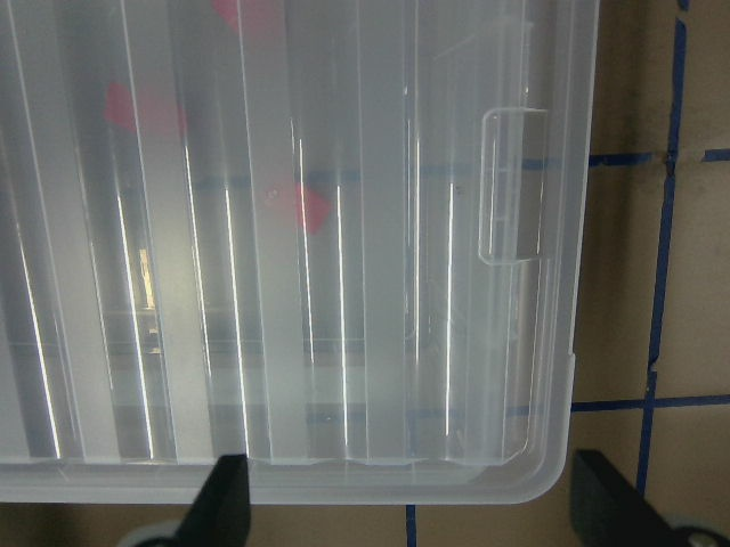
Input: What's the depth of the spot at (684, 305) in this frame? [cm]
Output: Approximately 50.0 centimetres.
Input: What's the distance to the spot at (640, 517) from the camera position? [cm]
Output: Approximately 11.1 centimetres.
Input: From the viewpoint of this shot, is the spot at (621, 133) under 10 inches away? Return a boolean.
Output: False
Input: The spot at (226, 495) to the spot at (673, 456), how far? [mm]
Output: Approximately 558 millimetres.
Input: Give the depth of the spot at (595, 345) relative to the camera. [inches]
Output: Approximately 20.1 inches.
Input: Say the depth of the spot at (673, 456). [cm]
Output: Approximately 54.0 centimetres.
